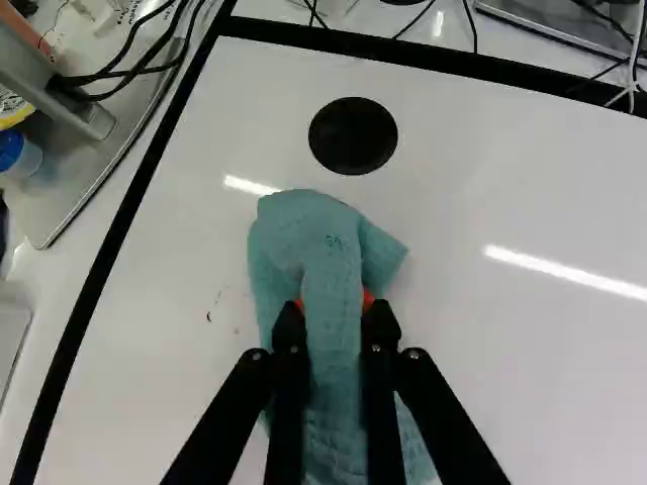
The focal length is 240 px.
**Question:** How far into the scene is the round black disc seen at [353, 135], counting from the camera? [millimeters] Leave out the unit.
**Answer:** 241

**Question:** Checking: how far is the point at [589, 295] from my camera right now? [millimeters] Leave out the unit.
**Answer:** 200

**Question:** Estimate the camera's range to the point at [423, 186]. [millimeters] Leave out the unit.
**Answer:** 228

